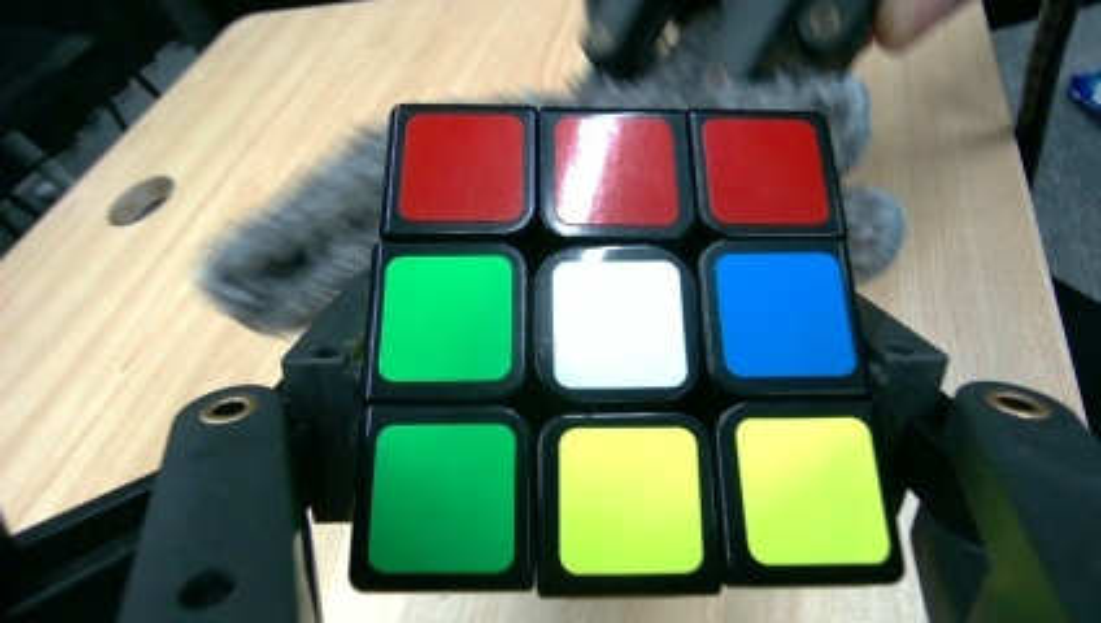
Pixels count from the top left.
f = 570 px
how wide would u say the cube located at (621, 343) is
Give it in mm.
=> Approx. 20 mm
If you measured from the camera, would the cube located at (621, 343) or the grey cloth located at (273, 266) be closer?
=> The cube
